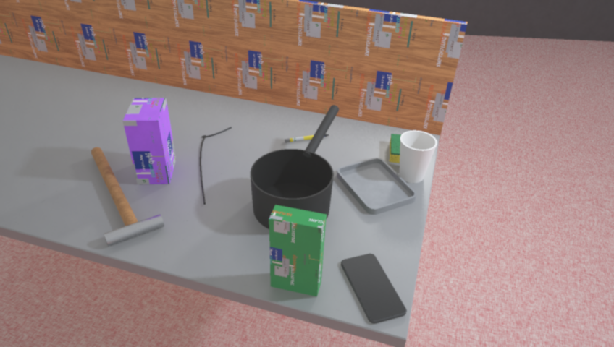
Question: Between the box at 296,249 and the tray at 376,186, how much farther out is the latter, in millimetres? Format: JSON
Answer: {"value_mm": 310}

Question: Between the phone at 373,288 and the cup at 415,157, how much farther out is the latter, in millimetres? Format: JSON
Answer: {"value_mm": 207}

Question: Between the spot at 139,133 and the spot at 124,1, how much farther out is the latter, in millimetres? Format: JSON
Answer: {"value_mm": 600}

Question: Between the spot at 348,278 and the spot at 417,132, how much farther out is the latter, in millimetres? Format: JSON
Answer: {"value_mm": 234}

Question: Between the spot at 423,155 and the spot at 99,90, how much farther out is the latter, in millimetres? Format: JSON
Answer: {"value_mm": 367}

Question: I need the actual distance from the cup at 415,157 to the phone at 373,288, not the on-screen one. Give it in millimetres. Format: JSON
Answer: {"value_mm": 340}

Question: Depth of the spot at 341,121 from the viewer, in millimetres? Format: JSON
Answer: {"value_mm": 1329}

